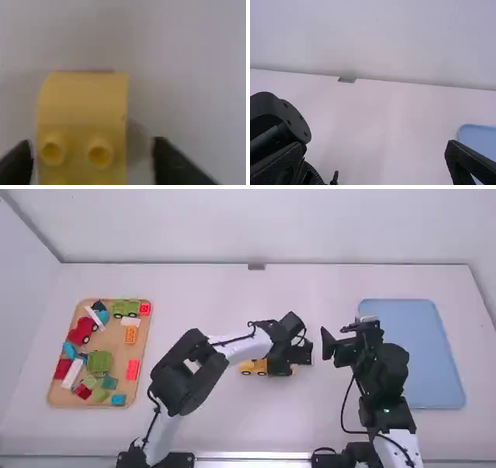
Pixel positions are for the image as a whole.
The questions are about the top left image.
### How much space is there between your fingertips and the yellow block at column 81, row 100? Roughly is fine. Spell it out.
four centimetres

